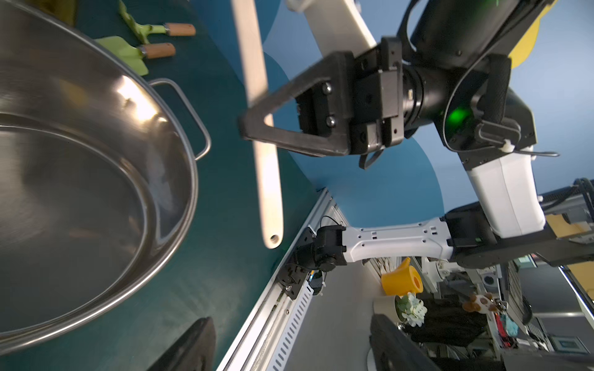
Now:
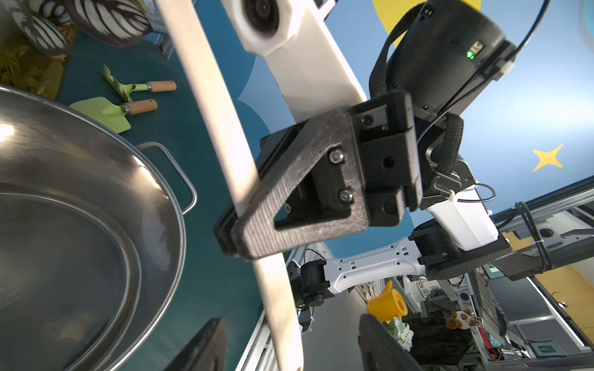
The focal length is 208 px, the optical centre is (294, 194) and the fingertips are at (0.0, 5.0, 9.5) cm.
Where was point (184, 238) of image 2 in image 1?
[196, 183]
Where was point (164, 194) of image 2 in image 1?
[173, 130]
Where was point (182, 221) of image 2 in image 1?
[195, 165]
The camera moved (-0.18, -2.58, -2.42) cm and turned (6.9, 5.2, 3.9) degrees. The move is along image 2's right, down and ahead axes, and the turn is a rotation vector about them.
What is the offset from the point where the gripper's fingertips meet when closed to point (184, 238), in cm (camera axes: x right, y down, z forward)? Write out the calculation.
Match in image 1: (196, 183)
Lens distortion: small, but non-square pixels can throw off triangulation
Depth ≈ 24.4 cm
Right of the camera ≈ -12.9 cm
Down from the camera ≈ 4.9 cm
From the fingertips = (right, down, depth) - fingertips = (-12.9, 4.9, 24.4) - (0.0, 5.0, 9.5) = (-12.9, -0.1, 14.9) cm
If I closed now, would that point be between the fingertips? no
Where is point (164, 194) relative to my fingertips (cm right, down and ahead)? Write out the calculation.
Match in image 1: (173, 130)
Lens distortion: small, but non-square pixels can throw off triangulation
Depth ≈ 25.9 cm
Right of the camera = (x - centre x) · depth / focal length = (164 - 294) · 25.9 / 208 = -16.2 cm
Down from the camera = (y - centre y) · depth / focal length = (194 - 194) · 25.9 / 208 = 0.0 cm
From the fingertips = (right, down, depth) - fingertips = (-16.2, 0.0, 25.9) - (0.0, 5.0, 9.5) = (-16.2, -5.0, 16.4) cm
If I closed now, would that point be between the fingertips? no
